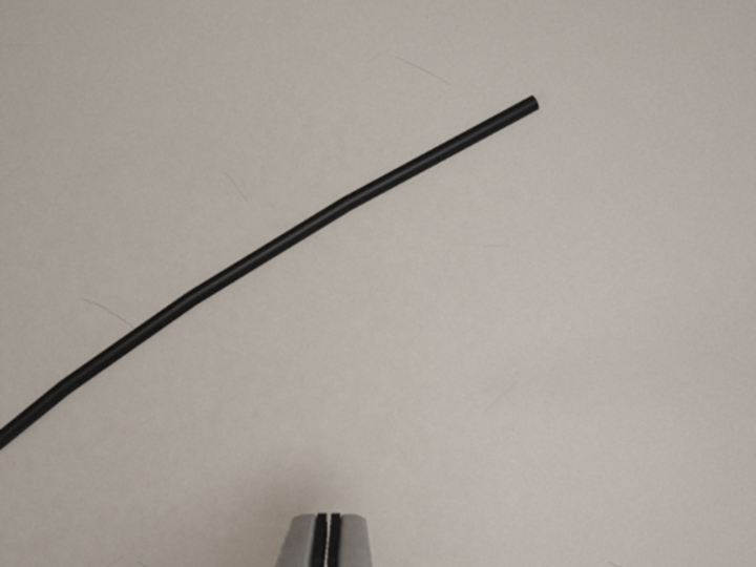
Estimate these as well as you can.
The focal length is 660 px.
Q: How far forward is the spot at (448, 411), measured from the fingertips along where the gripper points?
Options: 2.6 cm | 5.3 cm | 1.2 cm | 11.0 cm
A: 5.3 cm
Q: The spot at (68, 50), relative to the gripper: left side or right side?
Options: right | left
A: left
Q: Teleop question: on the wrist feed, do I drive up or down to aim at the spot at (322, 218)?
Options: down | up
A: up
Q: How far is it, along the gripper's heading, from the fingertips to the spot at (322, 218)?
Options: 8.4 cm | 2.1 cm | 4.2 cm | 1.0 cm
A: 8.4 cm
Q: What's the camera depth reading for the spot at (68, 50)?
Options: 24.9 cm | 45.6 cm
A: 24.9 cm
